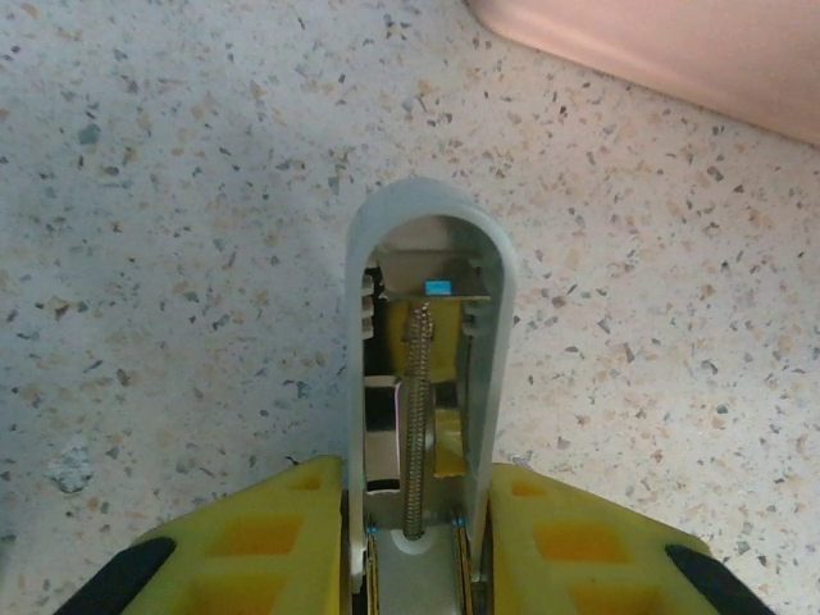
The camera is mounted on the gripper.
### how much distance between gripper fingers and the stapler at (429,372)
Something like 0.028 m.

